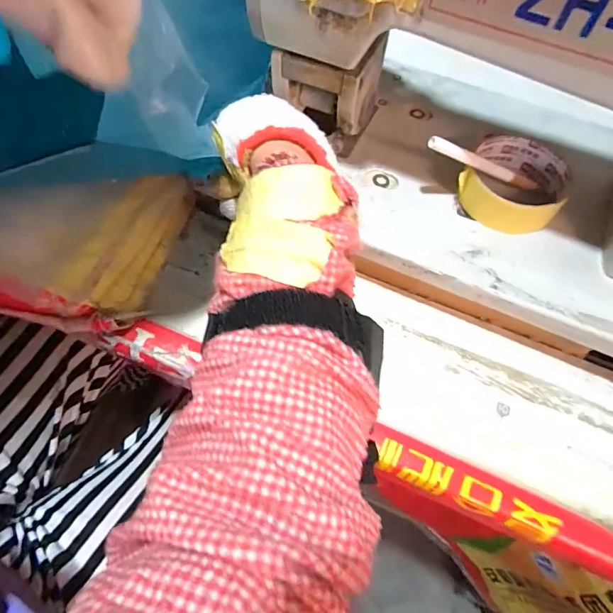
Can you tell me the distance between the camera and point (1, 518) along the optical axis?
368 mm

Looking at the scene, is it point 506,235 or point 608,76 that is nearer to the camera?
point 608,76

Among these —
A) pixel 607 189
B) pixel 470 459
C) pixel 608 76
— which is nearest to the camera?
pixel 608 76

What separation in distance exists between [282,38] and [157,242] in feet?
0.613

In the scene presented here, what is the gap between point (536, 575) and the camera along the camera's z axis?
0.525 meters

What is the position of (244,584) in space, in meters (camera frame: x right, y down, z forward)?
(-0.020, 0.087, 0.138)

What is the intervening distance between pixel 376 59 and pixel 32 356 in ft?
1.399

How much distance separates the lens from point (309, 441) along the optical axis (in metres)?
0.162

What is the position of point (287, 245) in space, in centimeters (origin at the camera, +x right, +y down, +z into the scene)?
(-0.9, -2.9, 20.8)

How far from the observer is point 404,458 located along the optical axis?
1.011 feet

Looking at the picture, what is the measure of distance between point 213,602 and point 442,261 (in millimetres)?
268

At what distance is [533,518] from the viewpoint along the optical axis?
11.53 inches

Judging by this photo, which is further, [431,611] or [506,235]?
[431,611]

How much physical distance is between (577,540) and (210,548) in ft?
0.894

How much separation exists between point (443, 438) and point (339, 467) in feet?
0.583

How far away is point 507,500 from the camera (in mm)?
298

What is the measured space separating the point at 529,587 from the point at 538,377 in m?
0.410

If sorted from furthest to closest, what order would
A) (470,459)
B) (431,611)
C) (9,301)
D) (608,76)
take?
(431,611)
(9,301)
(470,459)
(608,76)

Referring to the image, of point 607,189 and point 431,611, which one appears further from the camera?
point 431,611

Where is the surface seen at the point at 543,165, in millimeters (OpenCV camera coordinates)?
(199, -118, 367)

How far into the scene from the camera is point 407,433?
1.046 feet

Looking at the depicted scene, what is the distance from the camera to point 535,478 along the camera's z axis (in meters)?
0.307

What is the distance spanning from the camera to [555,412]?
0.335 m
